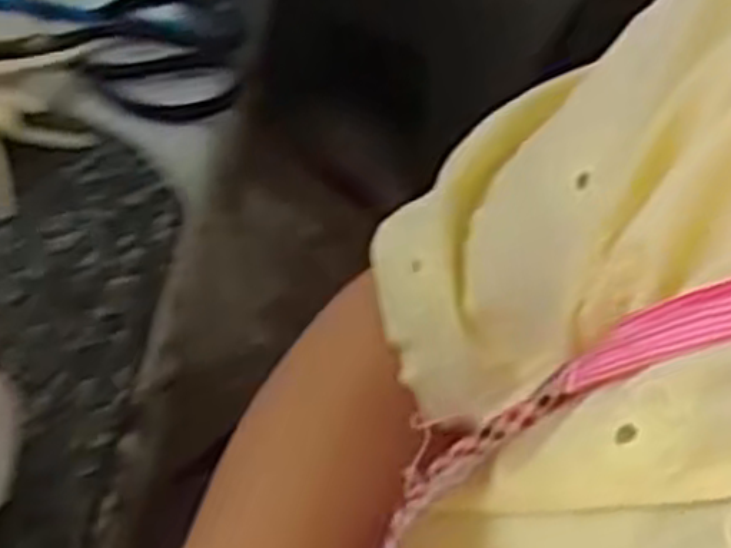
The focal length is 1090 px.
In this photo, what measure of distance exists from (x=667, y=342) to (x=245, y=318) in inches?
25.98

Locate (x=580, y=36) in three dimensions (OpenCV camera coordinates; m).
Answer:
(0.262, -0.300, 1.446)

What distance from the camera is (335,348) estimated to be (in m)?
0.35

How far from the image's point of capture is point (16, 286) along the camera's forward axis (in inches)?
18.50

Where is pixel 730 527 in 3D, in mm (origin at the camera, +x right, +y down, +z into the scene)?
(65, 46, 215)

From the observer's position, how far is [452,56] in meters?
1.33

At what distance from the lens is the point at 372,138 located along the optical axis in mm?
1343

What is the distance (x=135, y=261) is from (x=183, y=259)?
30 mm

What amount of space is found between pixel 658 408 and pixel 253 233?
0.72 metres

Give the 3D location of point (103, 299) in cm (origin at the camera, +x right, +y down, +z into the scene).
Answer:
(-11.7, 1.2, 47.5)

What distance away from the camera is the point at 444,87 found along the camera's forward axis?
1.36 m

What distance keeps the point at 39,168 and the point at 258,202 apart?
438 millimetres

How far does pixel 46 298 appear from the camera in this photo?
18.46 inches

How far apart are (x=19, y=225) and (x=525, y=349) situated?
0.28 metres

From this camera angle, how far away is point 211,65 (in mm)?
604

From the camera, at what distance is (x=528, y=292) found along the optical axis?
309 mm

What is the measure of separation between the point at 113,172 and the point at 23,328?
10.3 centimetres

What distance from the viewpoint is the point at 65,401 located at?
442 mm
